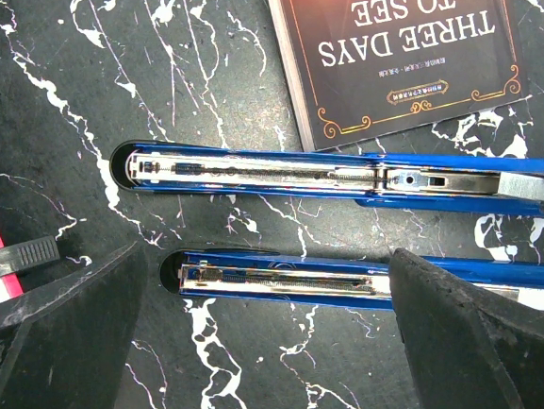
<question>how far away is the spot at pixel x=527, y=214 from the camera in this shot</question>
<answer>24.1 cm</answer>
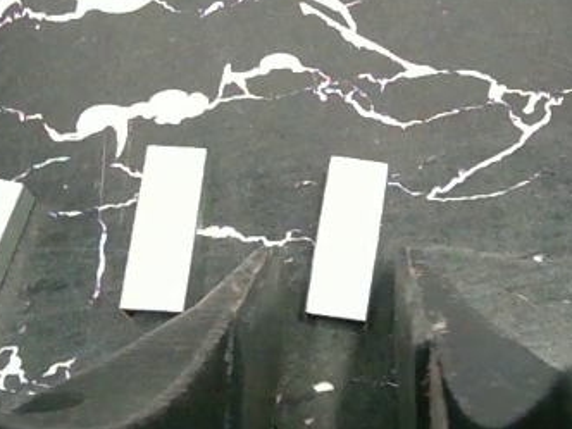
<question>how far away is the spot at pixel x=233, y=307 from the camera in this shot</question>
<answer>11.0 cm</answer>
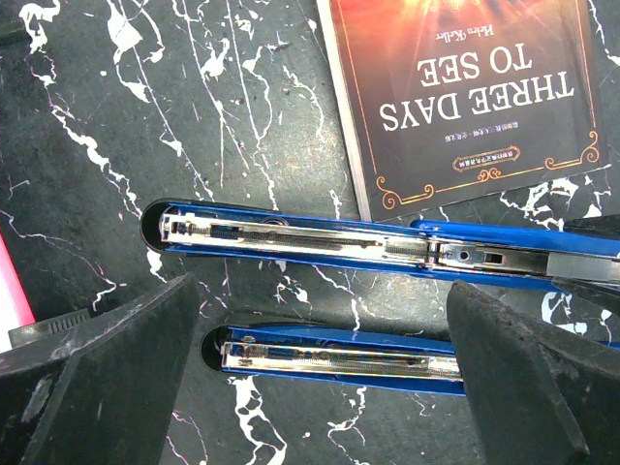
<question>how far away is the spot at pixel x=393, y=376 from the camera in this shot</question>
<answer>21.4 cm</answer>
